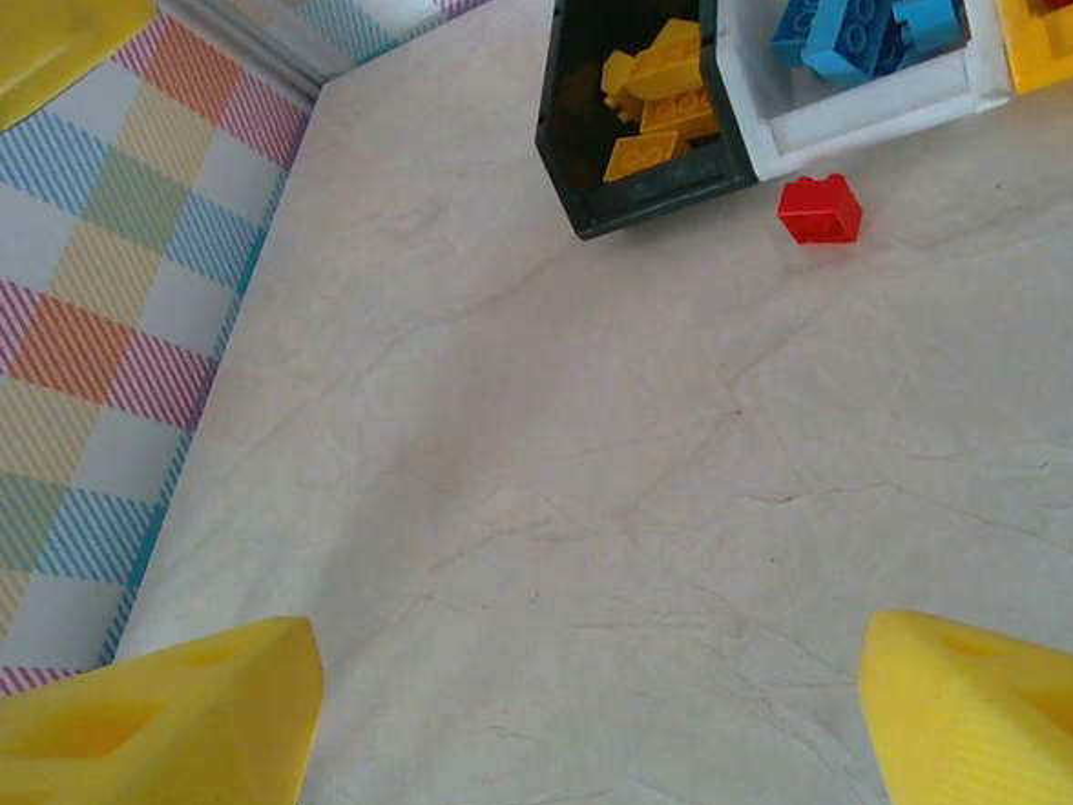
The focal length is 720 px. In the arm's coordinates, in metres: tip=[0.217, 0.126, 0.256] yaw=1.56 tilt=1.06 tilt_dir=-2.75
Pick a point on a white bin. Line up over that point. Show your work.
White bin: at (876, 114)
Spot straight below the gripper: (954, 710)
Gap right in the image ≈ 0.031 m, after correcting for the viewing angle (in raw pixels, the point is left of the landing spot)
Gap up in the image ≈ 0.257 m
Image right, in the arm's axes = (cos(yaw), sin(yaw)) = (cos(1.56), sin(1.56)) = (0.011, 1.000)
Image up, in the arm's axes = (-sin(yaw), cos(yaw)) = (-1.000, 0.011)
Move = gap right × image right + gap up × image up = 0.031 × (0.011, 1.000) + 0.257 × (-1.000, 0.011) = (-0.257, 0.034) m
New position = tip + move = (0.217, 0.126) + (-0.257, 0.034) = (-0.040, 0.160) m
Length of the move = √((-0.257)² + 0.034²) = 0.259 m
Lined up before moving (within 0.02 m)? 0.259 ≥ 0.02, so no
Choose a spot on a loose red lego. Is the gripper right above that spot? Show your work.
Loose red lego: at (820, 209)
Spot straight below the gripper: (954, 710)
Gap right in the image ≈ -0.004 m
Gap up in the image ≈ 0.224 m
Image right, in the arm's axes = (cos(yaw), sin(yaw)) = (cos(1.56), sin(1.56)) = (0.011, 1.000)
Image up, in the arm's axes = (-sin(yaw), cos(yaw)) = (-1.000, 0.011)
Move = gap right × image right + gap up × image up = -0.004 × (0.011, 1.000) + 0.224 × (-1.000, 0.011) = (-0.224, -0.002) m
New position = tip + move = (0.217, 0.126) + (-0.224, -0.002) = (-0.007, 0.124) m
Length of the move = √((-0.224)² + (-0.002)²) = 0.224 m
Lined up (within 0.02 m)? 0.224 ≥ 0.02, so no
